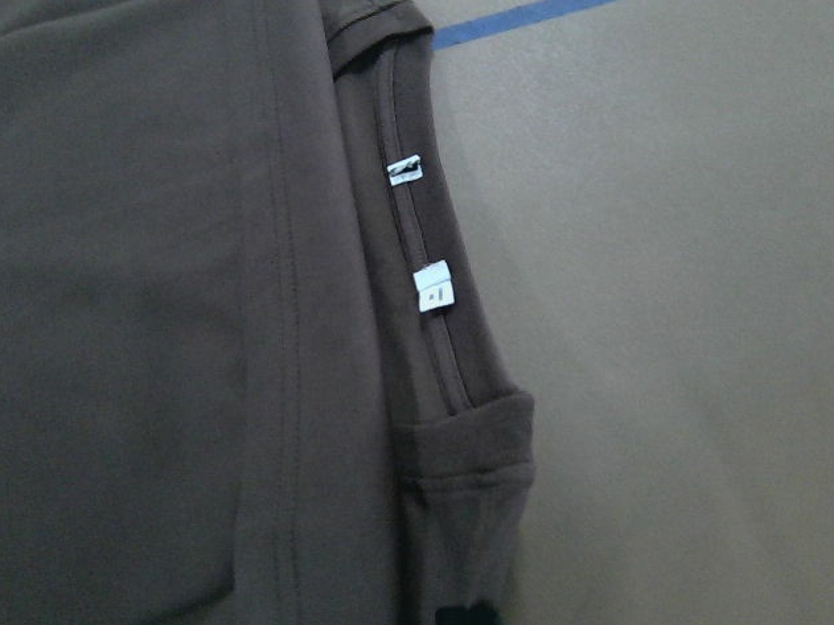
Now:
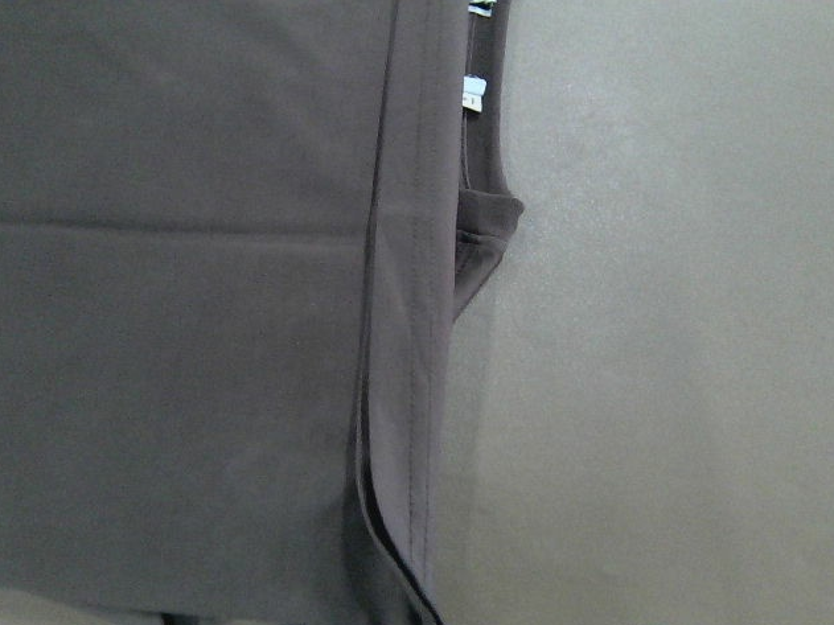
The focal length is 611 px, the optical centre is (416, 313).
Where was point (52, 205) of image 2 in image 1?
out of view
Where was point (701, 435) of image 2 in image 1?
out of view
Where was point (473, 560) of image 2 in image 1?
out of view
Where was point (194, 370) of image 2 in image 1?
out of view
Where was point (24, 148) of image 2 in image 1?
out of view
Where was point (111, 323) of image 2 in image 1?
out of view
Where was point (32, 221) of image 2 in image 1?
out of view
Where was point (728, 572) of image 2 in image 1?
out of view
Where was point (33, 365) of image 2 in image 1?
out of view
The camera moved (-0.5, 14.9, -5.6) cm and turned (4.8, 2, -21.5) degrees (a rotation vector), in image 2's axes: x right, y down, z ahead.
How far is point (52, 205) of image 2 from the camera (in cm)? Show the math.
In image 1: out of view, so can't triangulate
Depth by eye: about 23.5 cm
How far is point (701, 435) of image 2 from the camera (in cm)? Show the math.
In image 1: out of view, so can't triangulate
Depth by eye: about 21.3 cm
